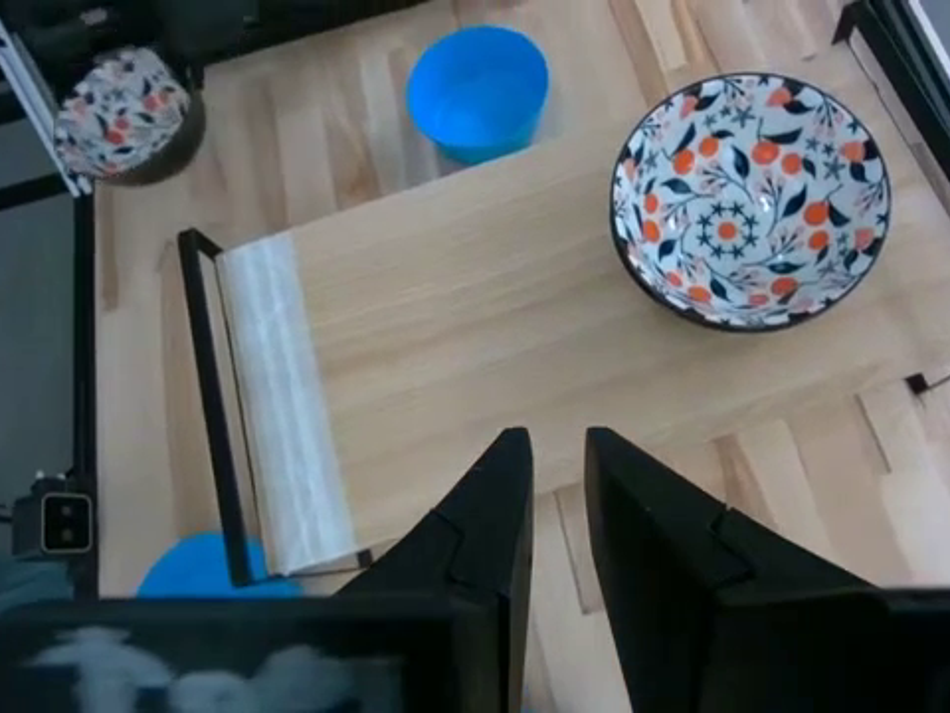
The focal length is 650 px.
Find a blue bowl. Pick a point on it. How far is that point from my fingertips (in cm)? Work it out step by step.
Where the fingertips would meet: pixel (572, 465), depth ≈ 10.9 cm
Blue bowl: pixel (479, 76), depth ≈ 56.8 cm
Forward = object depth - fingertip depth = 56.8 - 10.9 = 45.9 cm
Right of the fingertips ≈ -3.7 cm
Down from the fingertips ≈ -26.6 cm
Total distance = sqrt(forward^2 + right^2 + down^2) = sqrt(45.9^2 + (-3.7)^2 + (-26.6)^2) = 53.2 cm
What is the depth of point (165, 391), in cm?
54.1
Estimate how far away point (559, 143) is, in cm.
38.8
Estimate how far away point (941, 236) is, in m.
0.338
